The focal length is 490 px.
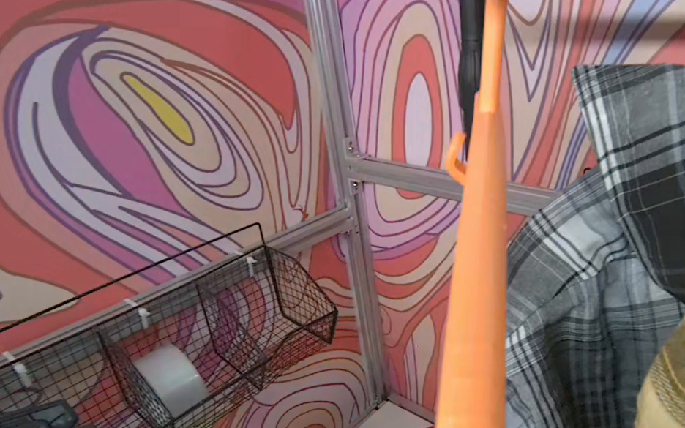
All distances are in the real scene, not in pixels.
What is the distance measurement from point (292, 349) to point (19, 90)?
463mm

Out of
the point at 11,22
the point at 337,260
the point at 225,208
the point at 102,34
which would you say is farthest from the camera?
the point at 337,260

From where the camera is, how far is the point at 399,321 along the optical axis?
95.1cm

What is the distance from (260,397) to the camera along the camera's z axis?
33.76 inches

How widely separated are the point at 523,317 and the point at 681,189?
11.3cm

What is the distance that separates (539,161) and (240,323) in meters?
0.491

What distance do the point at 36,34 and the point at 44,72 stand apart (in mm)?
33

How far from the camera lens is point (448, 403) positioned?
0.249 ft

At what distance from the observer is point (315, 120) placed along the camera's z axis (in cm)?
86.1

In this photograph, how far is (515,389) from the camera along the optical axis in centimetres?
27.9

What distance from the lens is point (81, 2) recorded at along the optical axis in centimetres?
64.5

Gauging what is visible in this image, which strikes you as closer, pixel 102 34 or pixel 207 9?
pixel 102 34

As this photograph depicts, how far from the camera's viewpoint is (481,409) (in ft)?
0.240

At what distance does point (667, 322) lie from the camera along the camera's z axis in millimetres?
261

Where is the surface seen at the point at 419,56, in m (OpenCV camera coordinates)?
(0.117, -0.206, 0.741)

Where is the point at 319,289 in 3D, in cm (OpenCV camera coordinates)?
(-3.4, 12.3, 86.0)

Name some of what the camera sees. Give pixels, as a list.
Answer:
- bare orange plastic hanger [464,395]
